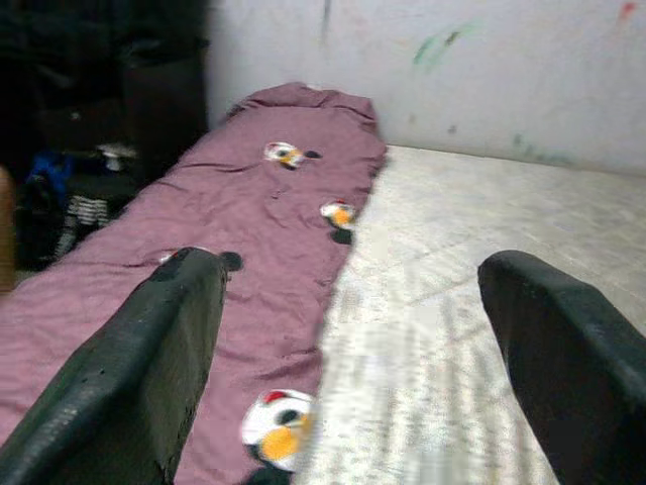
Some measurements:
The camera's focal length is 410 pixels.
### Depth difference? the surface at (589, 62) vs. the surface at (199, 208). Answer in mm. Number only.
176

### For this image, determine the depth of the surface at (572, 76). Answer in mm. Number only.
1029

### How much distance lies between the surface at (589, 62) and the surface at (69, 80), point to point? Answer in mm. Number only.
1237

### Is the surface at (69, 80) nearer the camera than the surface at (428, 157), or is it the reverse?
surface at (69, 80)

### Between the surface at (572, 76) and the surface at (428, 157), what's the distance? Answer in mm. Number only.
394

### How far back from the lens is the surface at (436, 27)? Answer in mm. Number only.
1053

